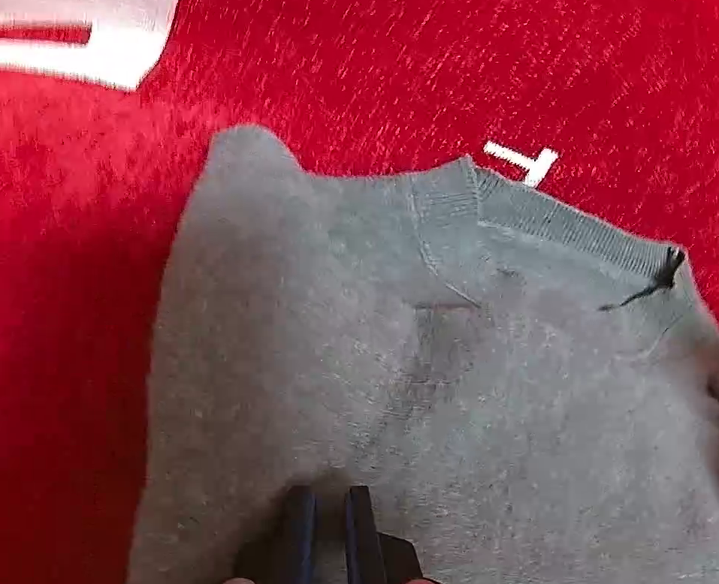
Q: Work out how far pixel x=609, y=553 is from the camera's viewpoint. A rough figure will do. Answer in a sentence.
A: Pixel x=609, y=553 sits about 0.13 meters away.
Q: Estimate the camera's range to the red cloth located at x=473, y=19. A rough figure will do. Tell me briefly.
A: Approximately 0.18 meters.
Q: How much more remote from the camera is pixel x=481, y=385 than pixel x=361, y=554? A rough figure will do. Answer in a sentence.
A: My estimate is 0.07 meters.
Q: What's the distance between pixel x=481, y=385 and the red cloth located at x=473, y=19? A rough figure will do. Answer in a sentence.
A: I'd say 0.16 meters.
